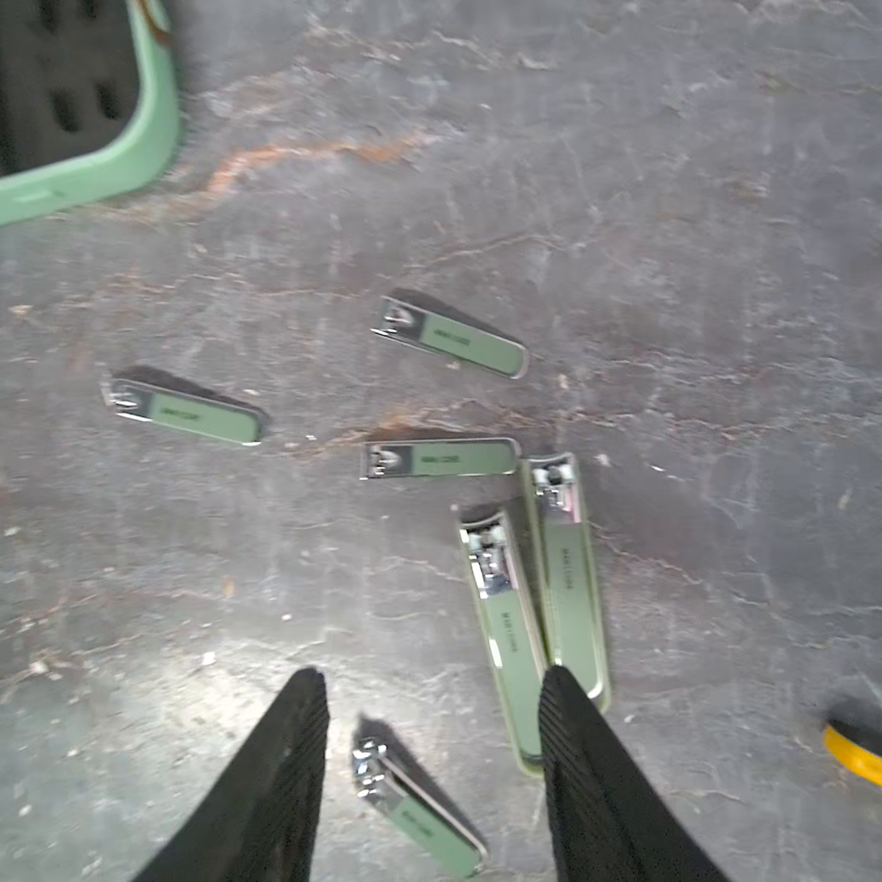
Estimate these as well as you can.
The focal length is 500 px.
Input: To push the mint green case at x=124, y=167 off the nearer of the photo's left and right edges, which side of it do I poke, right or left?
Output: Right
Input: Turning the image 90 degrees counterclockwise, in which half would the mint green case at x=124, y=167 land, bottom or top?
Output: Bottom
